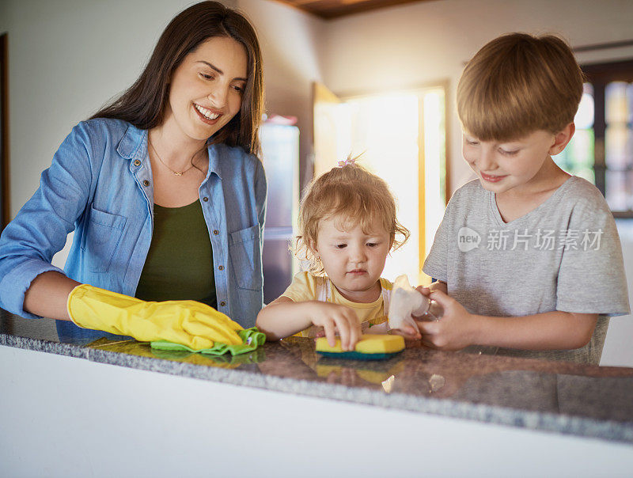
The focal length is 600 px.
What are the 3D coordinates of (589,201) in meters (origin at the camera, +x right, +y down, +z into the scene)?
(0.47, -0.07, 1.04)

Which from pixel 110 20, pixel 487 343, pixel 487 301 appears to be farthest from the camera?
pixel 110 20

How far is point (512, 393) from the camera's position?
25.0 inches

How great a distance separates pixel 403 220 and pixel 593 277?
4.19 m

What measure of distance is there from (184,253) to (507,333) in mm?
817

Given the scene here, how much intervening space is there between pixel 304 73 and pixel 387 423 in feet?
15.3

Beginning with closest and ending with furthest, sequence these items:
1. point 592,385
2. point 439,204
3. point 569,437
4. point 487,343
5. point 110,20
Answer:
1. point 569,437
2. point 592,385
3. point 487,343
4. point 110,20
5. point 439,204

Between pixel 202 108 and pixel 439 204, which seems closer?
pixel 202 108

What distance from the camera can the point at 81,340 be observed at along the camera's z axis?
96 centimetres

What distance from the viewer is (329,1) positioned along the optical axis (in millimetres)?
4855

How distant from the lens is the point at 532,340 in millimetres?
963

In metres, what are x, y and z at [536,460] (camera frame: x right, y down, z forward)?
(0.21, 0.21, 0.58)

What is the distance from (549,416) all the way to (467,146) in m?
0.61

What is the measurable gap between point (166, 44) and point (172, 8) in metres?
2.37

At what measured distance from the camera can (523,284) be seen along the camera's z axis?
1099 millimetres

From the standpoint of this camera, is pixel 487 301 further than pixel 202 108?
No

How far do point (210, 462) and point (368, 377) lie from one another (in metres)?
0.25

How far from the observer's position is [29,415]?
995 mm

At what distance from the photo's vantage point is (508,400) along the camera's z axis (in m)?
0.61

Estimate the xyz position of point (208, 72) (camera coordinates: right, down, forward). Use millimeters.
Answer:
(-248, -382, 1380)

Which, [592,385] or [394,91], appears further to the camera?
[394,91]

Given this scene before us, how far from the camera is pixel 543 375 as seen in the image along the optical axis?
71cm

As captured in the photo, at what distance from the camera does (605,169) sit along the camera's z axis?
417cm
